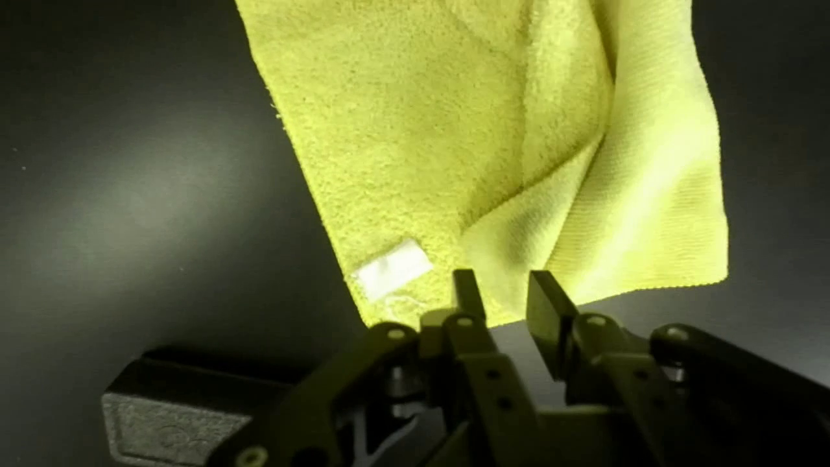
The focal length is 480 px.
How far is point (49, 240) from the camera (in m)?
0.260
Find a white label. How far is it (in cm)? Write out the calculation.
Position in the image: (393, 269)
Edges: (362, 287), (423, 250)
Size in pixels = √((423 − 362)² + (287 − 250)²) = 71 px
True size ≈ 3.4 cm
Distance from the camera = focal length × true size ÷ size in pixels = 480 × 3.4 ÷ 71 = 23.0 cm
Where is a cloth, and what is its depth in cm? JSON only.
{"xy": [388, 149], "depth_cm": 20.6}
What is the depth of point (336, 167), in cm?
21.0
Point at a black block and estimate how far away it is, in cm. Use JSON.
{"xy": [175, 421], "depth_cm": 25.9}
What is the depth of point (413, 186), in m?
0.209
